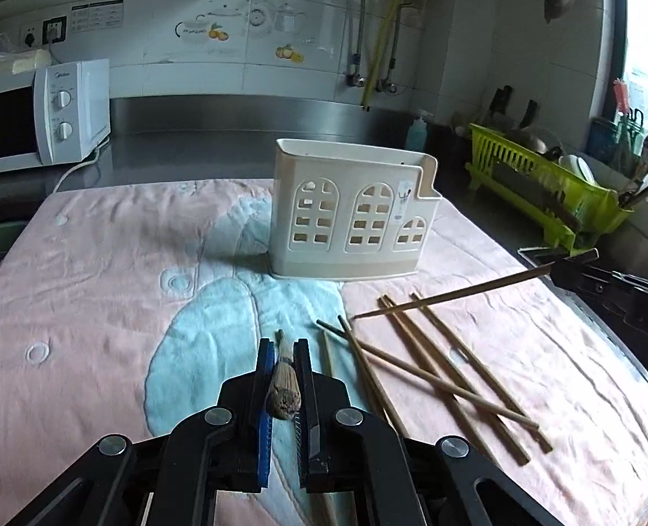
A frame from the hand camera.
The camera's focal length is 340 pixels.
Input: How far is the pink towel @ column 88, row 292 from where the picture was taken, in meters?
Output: 0.298 m
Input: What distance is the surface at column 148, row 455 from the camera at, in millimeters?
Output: 58 mm
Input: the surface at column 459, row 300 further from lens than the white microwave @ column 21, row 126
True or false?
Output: False
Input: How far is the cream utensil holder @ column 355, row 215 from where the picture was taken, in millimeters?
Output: 356 mm
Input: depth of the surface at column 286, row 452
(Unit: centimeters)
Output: 21.6 cm
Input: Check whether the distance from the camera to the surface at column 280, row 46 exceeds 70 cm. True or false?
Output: True
